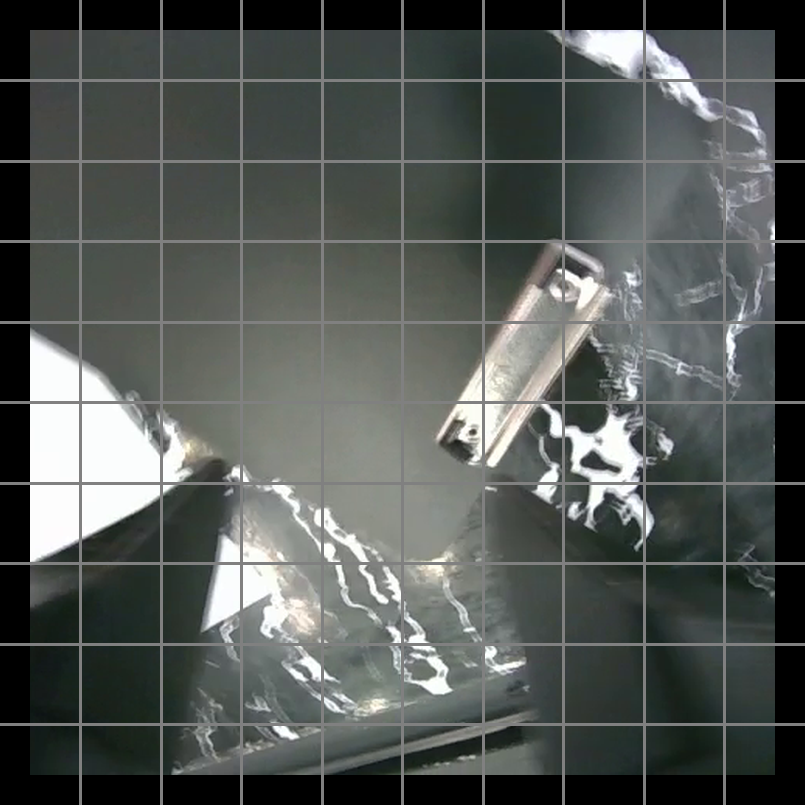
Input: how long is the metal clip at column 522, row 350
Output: 10.1 centimetres
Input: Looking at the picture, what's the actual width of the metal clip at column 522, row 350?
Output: 3.1 centimetres
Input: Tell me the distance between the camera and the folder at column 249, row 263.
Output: 26.6 centimetres
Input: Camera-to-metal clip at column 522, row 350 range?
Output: 25.2 centimetres
